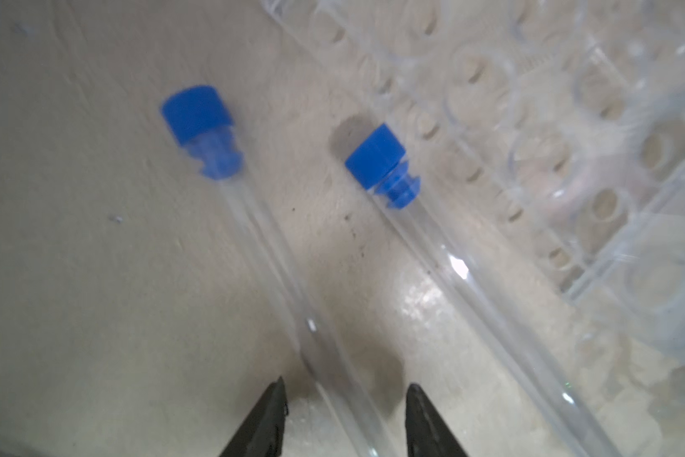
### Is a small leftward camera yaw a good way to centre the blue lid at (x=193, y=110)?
yes

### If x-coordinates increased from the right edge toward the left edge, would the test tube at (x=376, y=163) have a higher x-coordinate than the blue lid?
no

